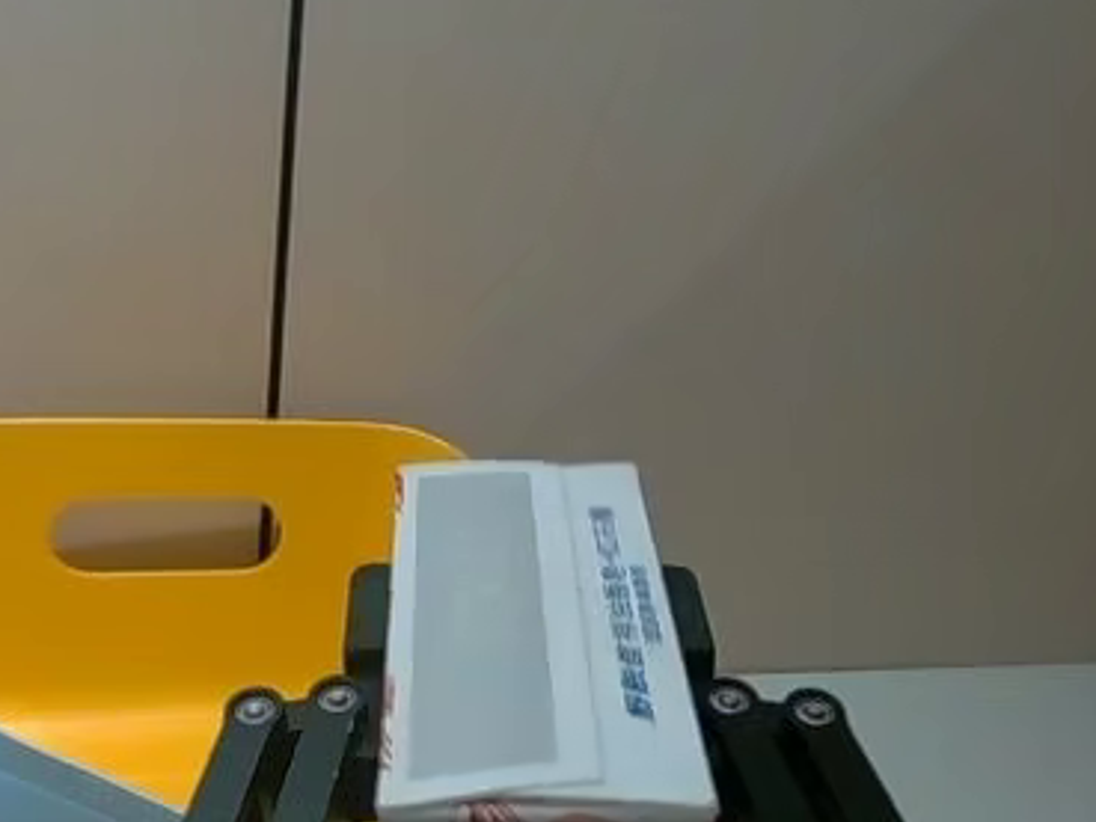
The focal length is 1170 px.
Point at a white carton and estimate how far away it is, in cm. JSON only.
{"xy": [539, 701], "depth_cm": 13.7}
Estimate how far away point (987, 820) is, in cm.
43.4
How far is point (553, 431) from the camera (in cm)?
44.1
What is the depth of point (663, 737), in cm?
13.2
